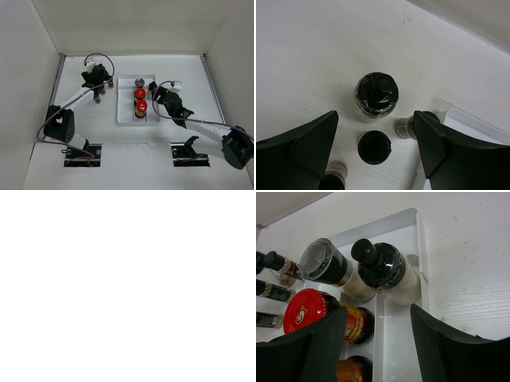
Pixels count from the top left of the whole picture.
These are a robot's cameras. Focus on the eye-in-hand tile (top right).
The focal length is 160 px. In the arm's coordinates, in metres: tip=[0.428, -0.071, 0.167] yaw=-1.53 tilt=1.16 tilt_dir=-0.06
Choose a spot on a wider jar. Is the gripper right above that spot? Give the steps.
Wider jar: pixel (376, 93)
Spot straight below the gripper: (361, 127)
Gap right in the picture ≈ 0.006 m
Gap up in the picture ≈ 0.028 m
Picture right, in the arm's axes = (cos(yaw), sin(yaw)) = (cos(-1.53), sin(-1.53)) = (0.041, -0.999)
Picture up, in the arm's axes = (-sin(yaw), cos(yaw)) = (0.999, 0.041)
Move = gap right · picture right + gap up · picture up = 0.006 · (0.041, -0.999) + 0.028 · (0.999, 0.041) = (0.028, -0.005) m
New position = tip + move = (0.428, -0.071) + (0.028, -0.005) = (0.456, -0.076) m
Length of the move = √(0.028² + (-0.005)²) = 0.028 m
Lined up (within 0.02 m)? 0.028 ≥ 0.02, so no
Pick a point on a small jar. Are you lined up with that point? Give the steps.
Small jar: pixel (374, 147)
Spot straight below the gripper: (361, 127)
Gap right in the picture ≈ 0.008 m
Gap up in the picture ≈ -0.032 m
Picture right, in the arm's axes = (cos(yaw), sin(yaw)) = (cos(-1.53), sin(-1.53)) = (0.041, -0.999)
Picture up, in the arm's axes = (-sin(yaw), cos(yaw)) = (0.999, 0.041)
Move = gap right · picture right + gap up · picture up = 0.008 · (0.041, -0.999) + (-0.032) · (0.999, 0.041) = (-0.032, -0.009) m
New position = tip + move = (0.428, -0.071) + (-0.032, -0.009) = (0.396, -0.080) m
Length of the move = √((-0.032)² + (-0.009)²) = 0.033 m
Lined up (within 0.02 m)? 0.033 ≥ 0.02, so no
